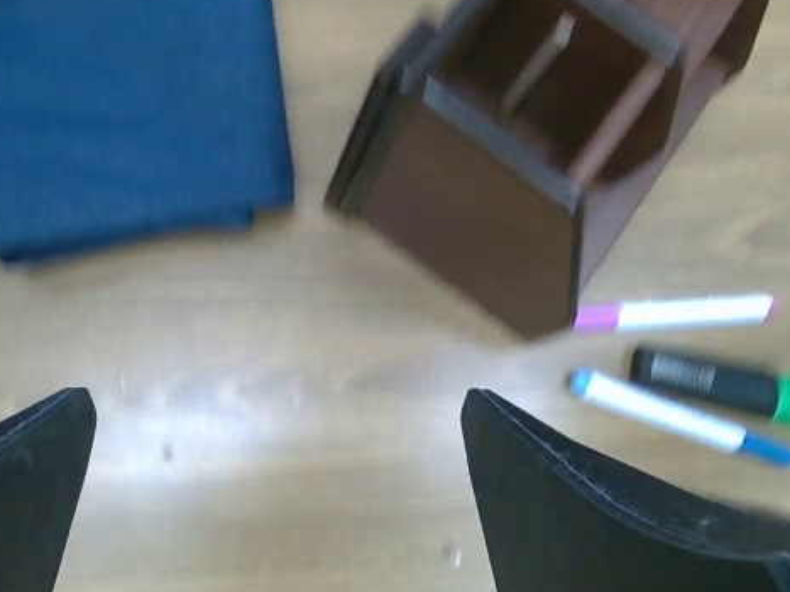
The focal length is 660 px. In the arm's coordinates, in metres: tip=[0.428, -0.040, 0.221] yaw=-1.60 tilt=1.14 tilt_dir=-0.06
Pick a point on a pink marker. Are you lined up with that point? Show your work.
Pink marker: at (714, 312)
Spot straight below the gripper: (265, 458)
Error right in the picture ≈ 0.247 m
Error up in the picture ≈ 0.078 m
Picture right, in the arm's axes = (cos(yaw), sin(yaw)) = (cos(-1.60), sin(-1.60)) = (-0.029, -1.000)
Picture up, in the arm's axes = (-sin(yaw), cos(yaw)) = (1.000, -0.029)
Move = error right · picture right + error up · picture up = 0.247 · (-0.029, -1.000) + 0.078 · (1.000, -0.029) = (0.071, -0.249) m
Goal = tip + move = (0.428, -0.040) + (0.071, -0.249) = (0.499, -0.289) m
Length of the move = √(0.071² + (-0.249)²) = 0.259 m
Lined up (within 0.02 m)? 0.259 ≥ 0.02, so no
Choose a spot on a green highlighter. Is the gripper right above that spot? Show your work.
Green highlighter: at (785, 398)
Spot straight below the gripper: (265, 458)
Error right in the picture ≈ 0.273 m
Error up in the picture ≈ 0.029 m
Picture right, in the arm's axes = (cos(yaw), sin(yaw)) = (cos(-1.60), sin(-1.60)) = (-0.029, -1.000)
Picture up, in the arm's axes = (-sin(yaw), cos(yaw)) = (1.000, -0.029)
Move = error right · picture right + error up · picture up = 0.273 · (-0.029, -1.000) + 0.029 · (1.000, -0.029) = (0.021, -0.274) m
Goal = tip + move = (0.428, -0.040) + (0.021, -0.274) = (0.449, -0.314) m
Length of the move = √(0.021² + (-0.274)²) = 0.275 m
Lined up (within 0.02 m)? 0.275 ≥ 0.02, so no
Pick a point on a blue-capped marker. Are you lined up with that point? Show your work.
Blue-capped marker: at (601, 389)
Spot straight below the gripper: (265, 458)
Error right in the picture ≈ 0.177 m
Error up in the picture ≈ 0.035 m
Picture right, in the arm's axes = (cos(yaw), sin(yaw)) = (cos(-1.60), sin(-1.60)) = (-0.029, -1.000)
Picture up, in the arm's axes = (-sin(yaw), cos(yaw)) = (1.000, -0.029)
Move = error right · picture right + error up · picture up = 0.177 · (-0.029, -1.000) + 0.035 · (1.000, -0.029) = (0.030, -0.178) m
Goal = tip + move = (0.428, -0.040) + (0.030, -0.178) = (0.458, -0.218) m
Length of the move = √(0.030² + (-0.178)²) = 0.181 m
Lined up (within 0.02 m)? 0.181 ≥ 0.02, so no
